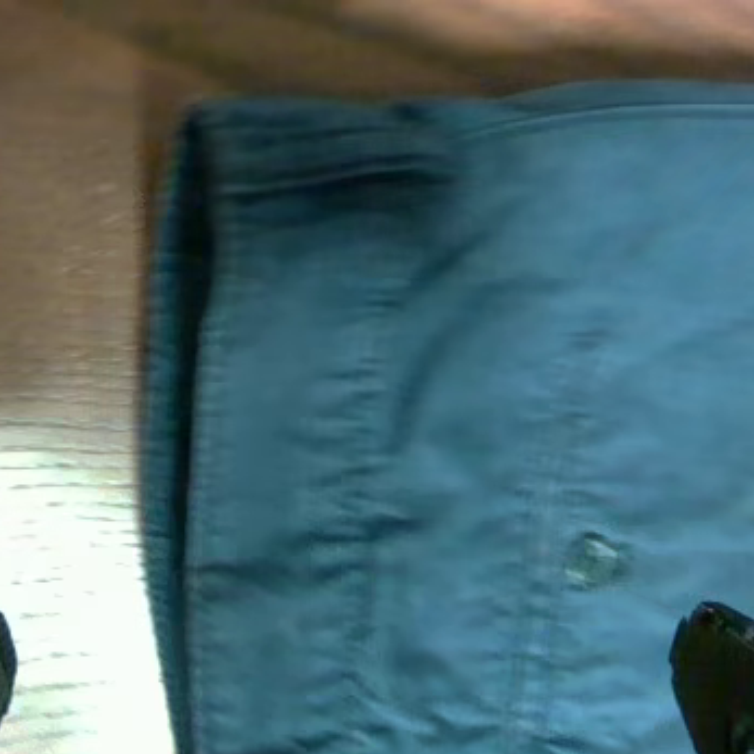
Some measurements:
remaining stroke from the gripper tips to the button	105 millimetres
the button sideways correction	right by 77 millimetres
